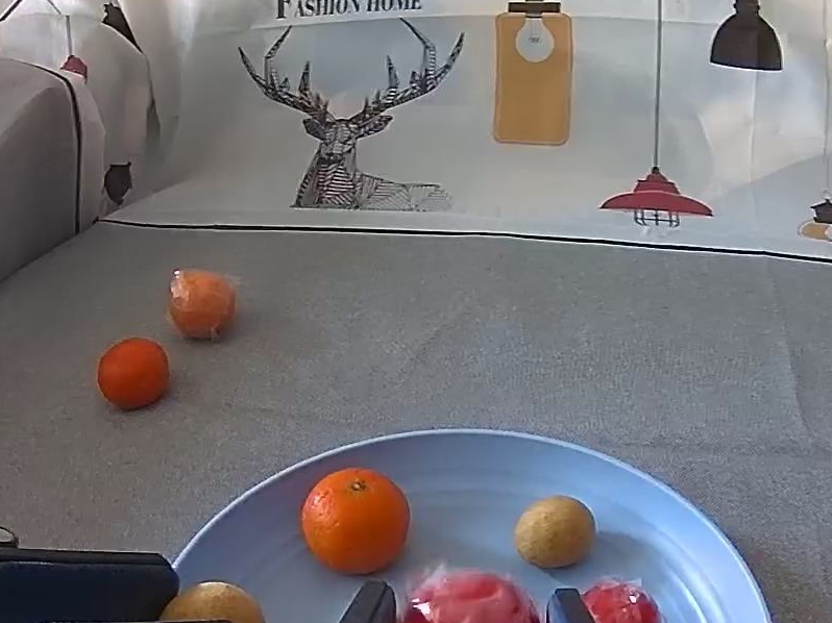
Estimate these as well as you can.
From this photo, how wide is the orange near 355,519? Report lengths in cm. About 3.9 cm.
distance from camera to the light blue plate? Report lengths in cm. It's roughly 30.7 cm from the lens.
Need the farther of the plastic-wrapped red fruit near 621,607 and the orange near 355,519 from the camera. the orange
